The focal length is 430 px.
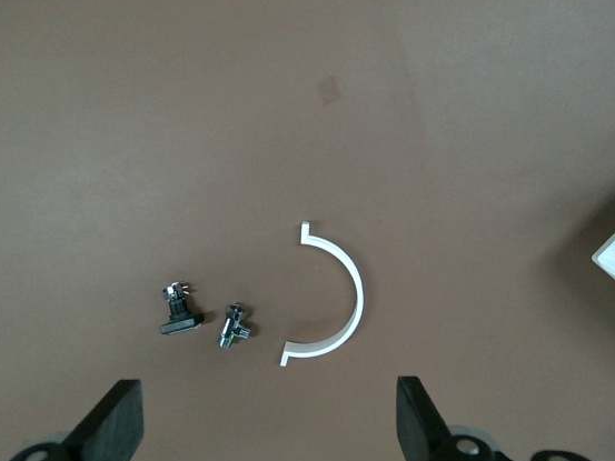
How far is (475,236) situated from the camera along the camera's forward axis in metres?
0.544

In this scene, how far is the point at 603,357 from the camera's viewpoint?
0.557m

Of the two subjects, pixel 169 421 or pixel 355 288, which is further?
pixel 169 421

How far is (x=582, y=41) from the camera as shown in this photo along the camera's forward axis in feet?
1.625

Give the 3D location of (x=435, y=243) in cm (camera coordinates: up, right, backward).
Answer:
(-1.7, 16.2, -55.0)

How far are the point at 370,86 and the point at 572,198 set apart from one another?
0.281 meters

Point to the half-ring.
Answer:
(359, 301)

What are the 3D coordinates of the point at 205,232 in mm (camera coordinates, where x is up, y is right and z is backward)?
(-3, -136, -571)

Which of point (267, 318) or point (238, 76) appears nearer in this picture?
point (238, 76)

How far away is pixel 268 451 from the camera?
2.032 feet

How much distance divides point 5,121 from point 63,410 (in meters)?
0.424

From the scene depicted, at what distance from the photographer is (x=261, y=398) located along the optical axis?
0.606 meters

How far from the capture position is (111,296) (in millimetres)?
597

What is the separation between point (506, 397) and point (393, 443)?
16.6 centimetres

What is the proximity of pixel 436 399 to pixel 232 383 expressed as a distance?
28.0 centimetres

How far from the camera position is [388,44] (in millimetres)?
512

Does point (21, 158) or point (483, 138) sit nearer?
point (483, 138)

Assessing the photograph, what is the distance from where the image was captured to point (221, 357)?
1.968 feet
